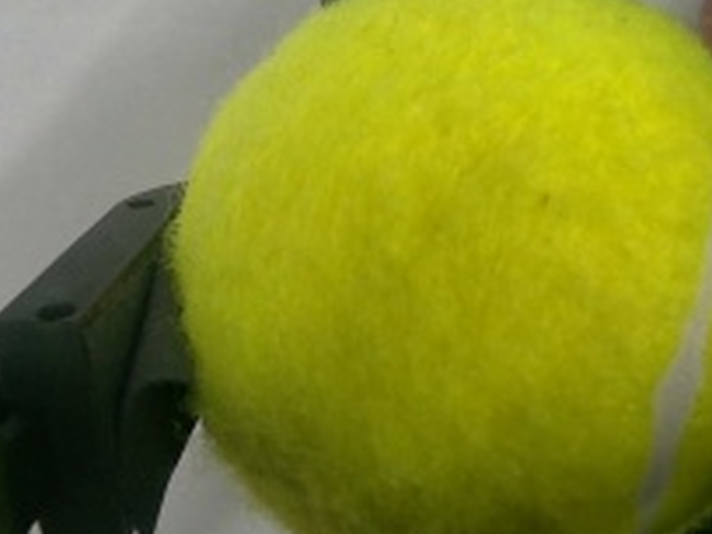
> I want to know how far the held ball at pixel [490, 280] is from the camera. [centimetres] Leave out the unit.
6.1
> What's the distance from my viewpoint to point [137, 246] in centimetres? Leave out the unit.
9.2
> Point [298, 141] is how far from the camera in centimetres? Leave out the unit.
6.9
